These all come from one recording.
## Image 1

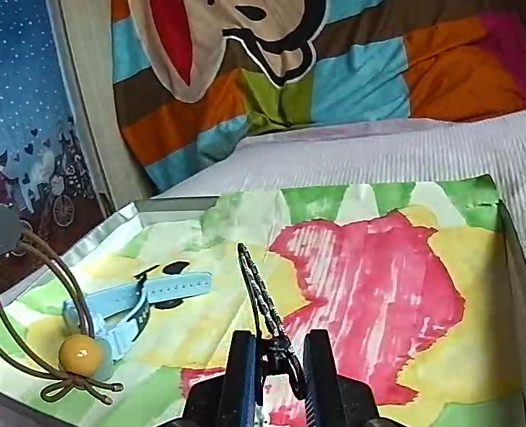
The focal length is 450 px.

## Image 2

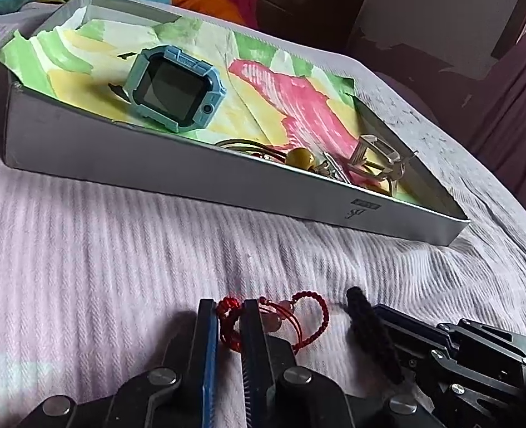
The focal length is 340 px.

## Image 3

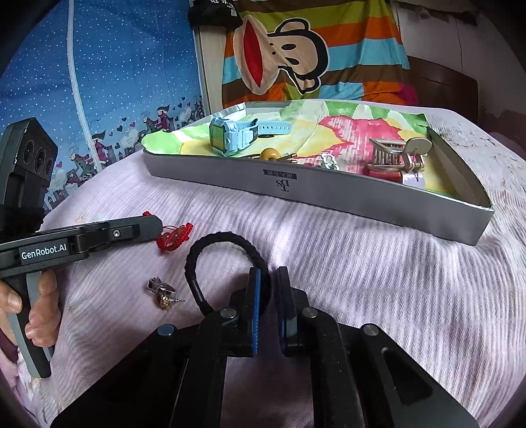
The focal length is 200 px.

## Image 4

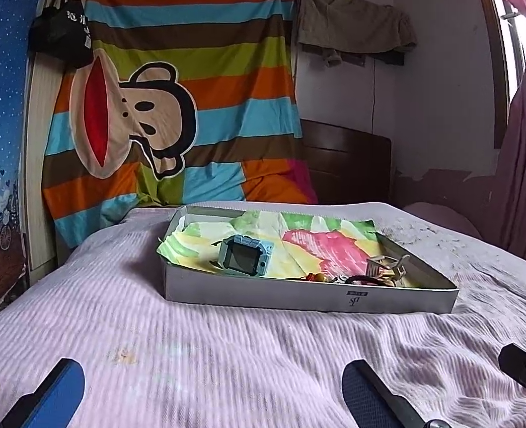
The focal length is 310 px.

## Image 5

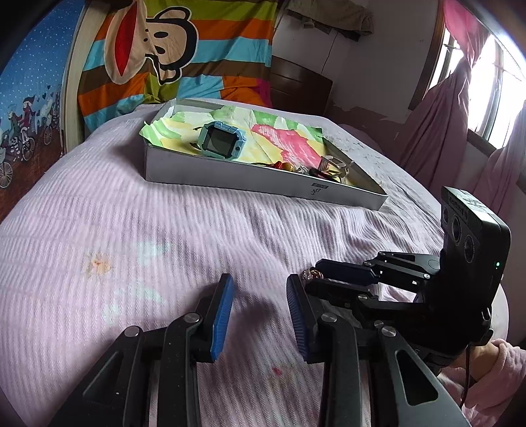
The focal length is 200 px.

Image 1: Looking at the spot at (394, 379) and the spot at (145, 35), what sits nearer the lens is the spot at (394, 379).
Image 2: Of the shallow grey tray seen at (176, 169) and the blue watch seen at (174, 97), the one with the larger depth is the blue watch.
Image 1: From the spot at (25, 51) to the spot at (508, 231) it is 1.2 metres.
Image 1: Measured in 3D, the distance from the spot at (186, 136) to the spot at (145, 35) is 0.4 metres.
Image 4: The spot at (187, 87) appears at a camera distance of 1.6 metres.
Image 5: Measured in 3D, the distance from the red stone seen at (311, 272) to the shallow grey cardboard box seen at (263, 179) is 0.1 metres.
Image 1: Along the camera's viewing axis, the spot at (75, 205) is 1.2 metres out.
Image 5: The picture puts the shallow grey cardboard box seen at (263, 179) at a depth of 0.2 metres.
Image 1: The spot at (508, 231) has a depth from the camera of 0.3 metres.
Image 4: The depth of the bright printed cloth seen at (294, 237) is 0.5 metres.
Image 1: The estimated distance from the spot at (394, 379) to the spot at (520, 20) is 1.5 metres.
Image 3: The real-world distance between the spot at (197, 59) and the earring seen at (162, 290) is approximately 1.3 metres.
